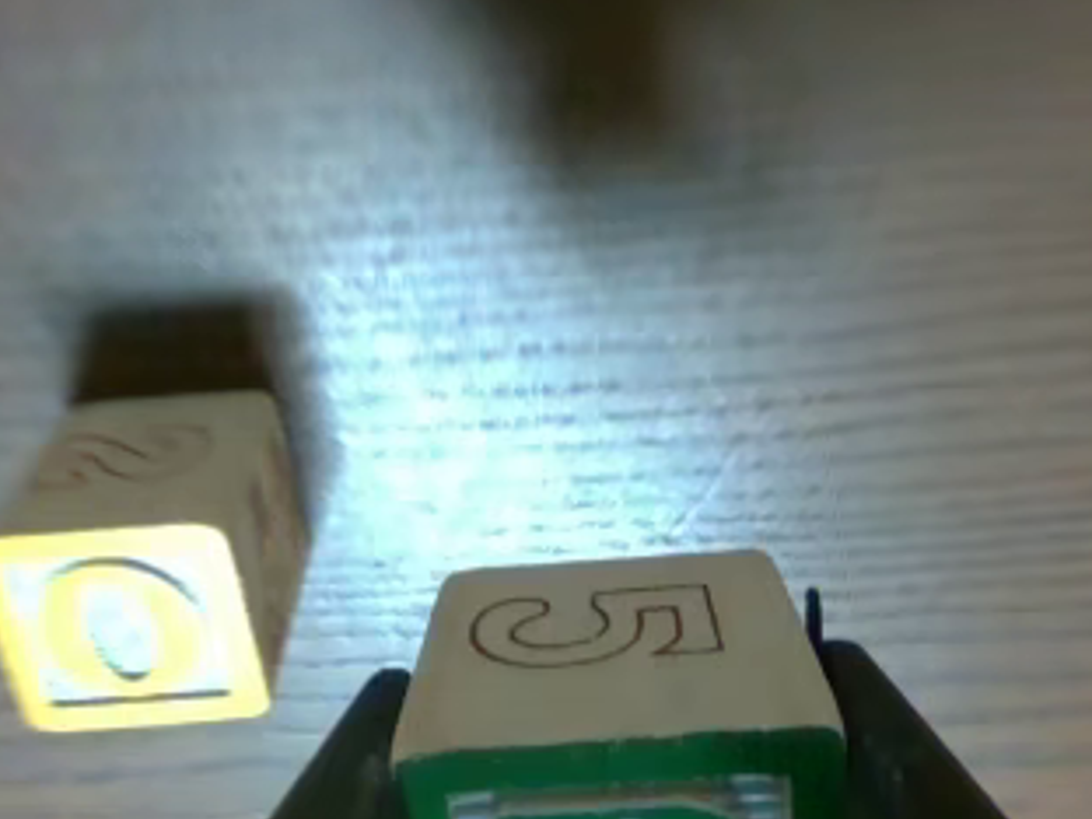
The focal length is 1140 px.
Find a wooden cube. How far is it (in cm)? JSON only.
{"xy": [617, 729], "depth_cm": 7.8}
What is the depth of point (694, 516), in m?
0.168
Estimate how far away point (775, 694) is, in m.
0.081
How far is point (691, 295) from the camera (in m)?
0.152
